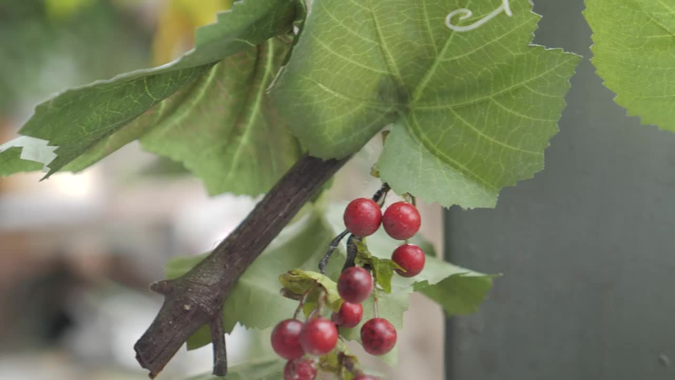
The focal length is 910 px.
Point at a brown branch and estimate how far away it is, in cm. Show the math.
Position in the image: (227, 266)
Edges: (142, 366), (342, 159)
Apparent size = sqrt((342 - 142)^2 + (366 - 159)^2) = 288 px
Actual size ≈ 9.6 cm
Distance = focal length * actual size / apparent size = 910 * 9.6 / 288 = 30.3 cm
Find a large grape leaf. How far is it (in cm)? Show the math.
Position in the image: (218, 125)
Edges: (66, 168), (272, 111)
Apparent size = sqrt((272 - 66)^2 + (168 - 111)^2) = 214 px
Actual size ≈ 8.2 cm
Distance = focal length * actual size / apparent size = 910 * 8.2 / 214 = 34.9 cm
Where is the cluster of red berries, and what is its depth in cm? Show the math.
Position in the image: (352, 294)
Edges: (297, 379), (410, 203)
Apparent size = sqrt((410 - 297)^2 + (379 - 203)^2) = 209 px
Actual size ≈ 6.3 cm
Distance = focal length * actual size / apparent size = 910 * 6.3 / 209 = 27.4 cm
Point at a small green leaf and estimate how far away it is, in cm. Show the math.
Position in the image: (310, 282)
Edges: (281, 274), (341, 298)
Apparent size = sqrt((341 - 281)^2 + (298 - 274)^2) = 65 px
Actual size ≈ 1.9 cm
Distance = focal length * actual size / apparent size = 910 * 1.9 / 65 = 26.6 cm
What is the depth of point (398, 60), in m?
0.290
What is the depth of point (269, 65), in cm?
32.3
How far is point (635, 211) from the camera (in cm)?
35.8
